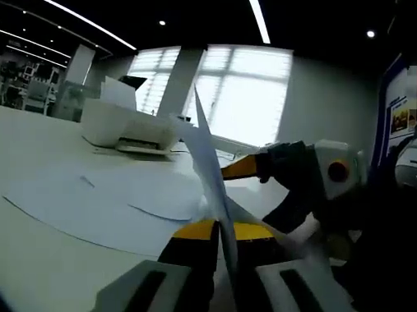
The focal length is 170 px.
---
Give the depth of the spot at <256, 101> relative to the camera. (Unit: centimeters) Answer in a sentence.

It's 264 centimeters away.

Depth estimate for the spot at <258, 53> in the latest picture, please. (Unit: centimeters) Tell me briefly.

About 265 centimeters.

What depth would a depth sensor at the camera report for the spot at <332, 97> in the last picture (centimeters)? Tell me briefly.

About 210 centimeters from the camera.

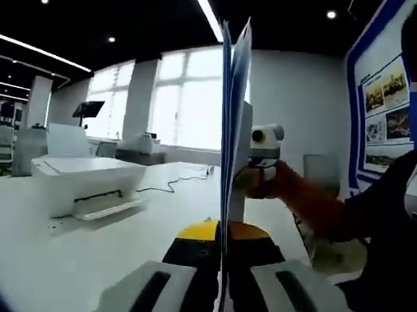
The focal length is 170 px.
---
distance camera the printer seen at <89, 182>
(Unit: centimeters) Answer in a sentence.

I'd estimate 43 centimeters.

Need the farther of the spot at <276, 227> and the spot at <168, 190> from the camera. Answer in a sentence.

The spot at <168, 190> is deeper.

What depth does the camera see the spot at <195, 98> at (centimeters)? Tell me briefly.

About 274 centimeters from the camera.

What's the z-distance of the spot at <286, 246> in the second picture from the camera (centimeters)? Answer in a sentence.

It's 39 centimeters away.

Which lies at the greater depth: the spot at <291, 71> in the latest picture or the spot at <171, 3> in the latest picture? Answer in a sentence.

The spot at <291, 71> in the latest picture is further away.

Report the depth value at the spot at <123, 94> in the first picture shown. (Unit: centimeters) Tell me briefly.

77 centimeters.

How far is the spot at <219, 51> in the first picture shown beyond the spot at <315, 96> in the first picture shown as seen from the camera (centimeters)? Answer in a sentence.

I'd say 74 centimeters.

